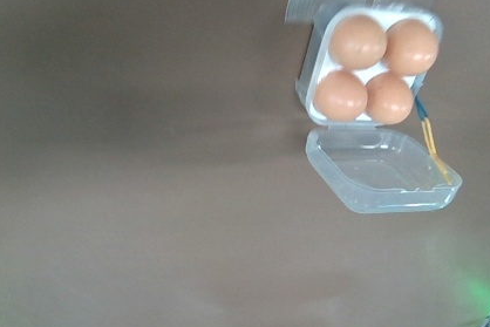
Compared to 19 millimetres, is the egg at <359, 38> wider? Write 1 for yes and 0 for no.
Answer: 1
